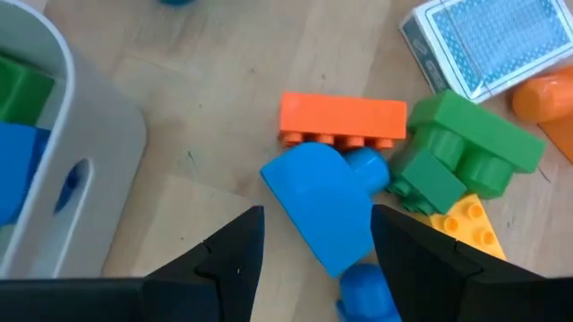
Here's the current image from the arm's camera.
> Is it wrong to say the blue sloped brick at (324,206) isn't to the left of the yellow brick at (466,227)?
yes
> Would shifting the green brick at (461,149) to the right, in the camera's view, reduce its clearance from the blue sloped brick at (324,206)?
no
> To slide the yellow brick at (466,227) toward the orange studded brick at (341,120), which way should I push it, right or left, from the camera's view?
left
